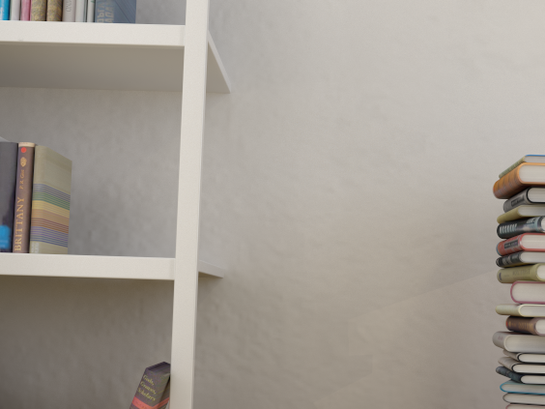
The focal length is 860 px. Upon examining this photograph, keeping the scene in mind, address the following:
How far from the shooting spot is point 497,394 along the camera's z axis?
2056 mm

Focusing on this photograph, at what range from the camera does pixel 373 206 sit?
2.13 m

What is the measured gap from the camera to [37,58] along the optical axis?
194 centimetres

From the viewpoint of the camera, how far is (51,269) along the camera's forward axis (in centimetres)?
169

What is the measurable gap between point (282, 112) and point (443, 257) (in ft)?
1.77

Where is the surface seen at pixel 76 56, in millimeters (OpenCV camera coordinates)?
(-425, -321, 1906)

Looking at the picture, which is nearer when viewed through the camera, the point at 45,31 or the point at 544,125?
the point at 45,31

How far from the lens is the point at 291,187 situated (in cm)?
214

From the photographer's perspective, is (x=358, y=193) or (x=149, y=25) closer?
(x=149, y=25)

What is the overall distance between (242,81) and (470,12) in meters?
0.60

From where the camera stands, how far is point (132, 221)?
7.08 ft

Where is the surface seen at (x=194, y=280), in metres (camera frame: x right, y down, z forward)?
(-0.15, 0.15, 1.67)

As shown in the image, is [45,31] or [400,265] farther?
[400,265]

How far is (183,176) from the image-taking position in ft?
5.56

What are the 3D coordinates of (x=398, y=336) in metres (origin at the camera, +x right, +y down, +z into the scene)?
(0.31, 0.33, 2.09)

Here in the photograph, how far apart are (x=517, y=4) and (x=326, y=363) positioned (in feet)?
3.35

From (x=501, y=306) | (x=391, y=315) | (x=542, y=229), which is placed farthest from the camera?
(x=391, y=315)

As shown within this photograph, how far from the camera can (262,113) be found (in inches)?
85.4

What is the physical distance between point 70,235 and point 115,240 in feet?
0.38

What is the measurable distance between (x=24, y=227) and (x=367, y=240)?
0.82 metres

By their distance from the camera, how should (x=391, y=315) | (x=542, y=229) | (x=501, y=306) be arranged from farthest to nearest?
(x=391, y=315)
(x=501, y=306)
(x=542, y=229)

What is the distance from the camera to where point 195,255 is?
168 cm

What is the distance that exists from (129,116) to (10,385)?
73 cm
